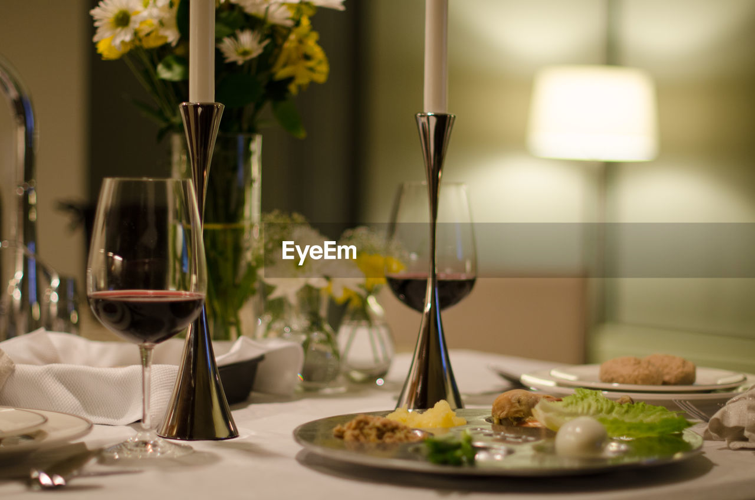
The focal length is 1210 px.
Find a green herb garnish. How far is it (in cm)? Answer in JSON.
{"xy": [611, 414], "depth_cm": 93.4}
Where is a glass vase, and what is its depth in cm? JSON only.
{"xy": [230, 229], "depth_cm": 123.6}
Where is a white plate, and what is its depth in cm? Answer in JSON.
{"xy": [594, 380], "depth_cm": 120.4}
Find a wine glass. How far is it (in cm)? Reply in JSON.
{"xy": [145, 279], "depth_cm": 91.3}
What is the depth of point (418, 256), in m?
1.204
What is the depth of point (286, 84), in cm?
129.9
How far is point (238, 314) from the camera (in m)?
1.253
